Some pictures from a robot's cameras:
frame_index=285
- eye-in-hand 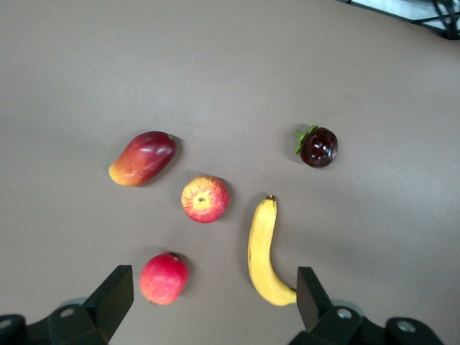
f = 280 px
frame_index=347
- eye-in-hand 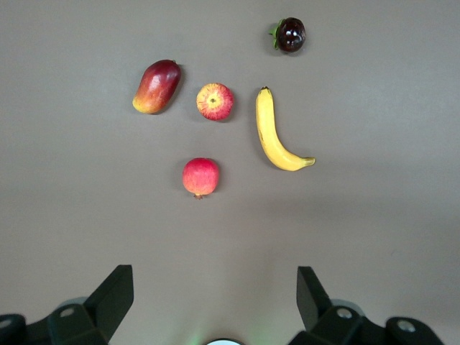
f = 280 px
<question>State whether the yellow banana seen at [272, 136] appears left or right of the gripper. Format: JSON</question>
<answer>{"value": "right"}</answer>
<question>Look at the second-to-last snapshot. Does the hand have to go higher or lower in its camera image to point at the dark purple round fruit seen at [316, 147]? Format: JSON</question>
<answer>{"value": "up"}</answer>
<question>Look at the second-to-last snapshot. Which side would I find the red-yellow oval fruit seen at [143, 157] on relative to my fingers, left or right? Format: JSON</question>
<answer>{"value": "left"}</answer>
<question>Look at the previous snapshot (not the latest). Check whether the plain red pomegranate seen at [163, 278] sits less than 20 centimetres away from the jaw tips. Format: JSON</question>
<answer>{"value": false}</answer>
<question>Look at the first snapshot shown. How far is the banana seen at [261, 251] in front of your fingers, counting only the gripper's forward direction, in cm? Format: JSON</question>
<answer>{"value_cm": 27}</answer>
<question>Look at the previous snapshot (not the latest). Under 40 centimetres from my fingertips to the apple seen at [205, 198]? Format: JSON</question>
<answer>{"value": true}</answer>
